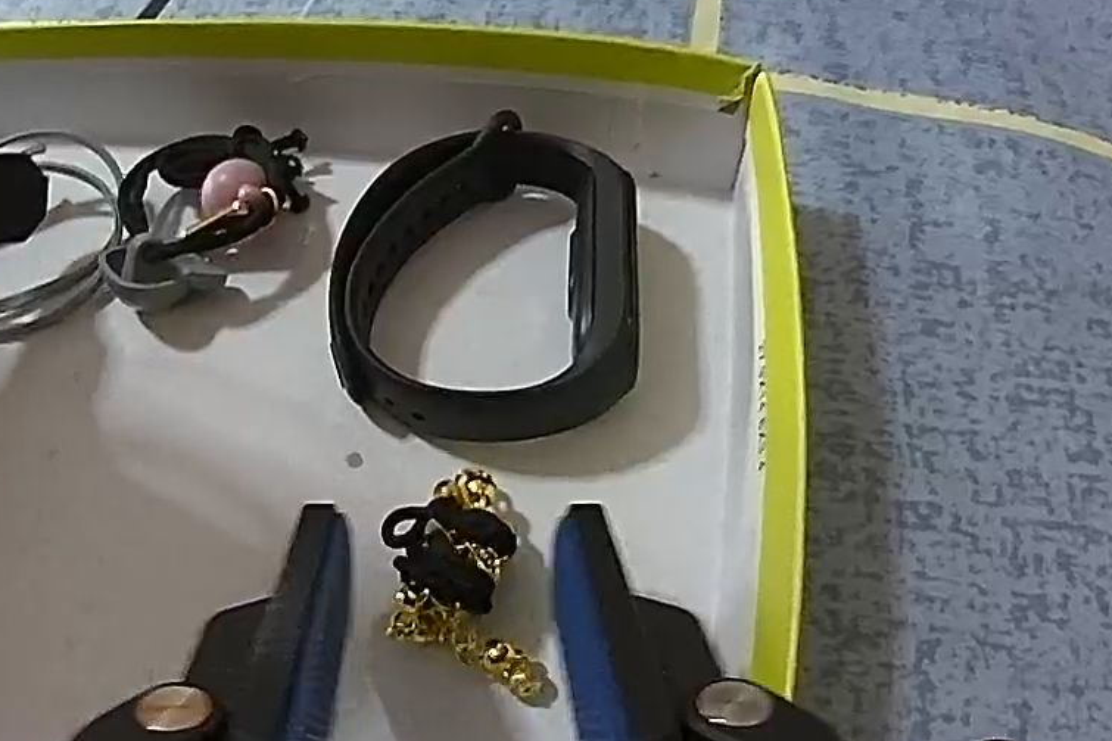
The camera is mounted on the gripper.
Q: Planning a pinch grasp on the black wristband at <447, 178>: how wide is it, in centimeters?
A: 5.2cm, roughly.
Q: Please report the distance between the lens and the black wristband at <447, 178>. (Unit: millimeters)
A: Around 170mm.
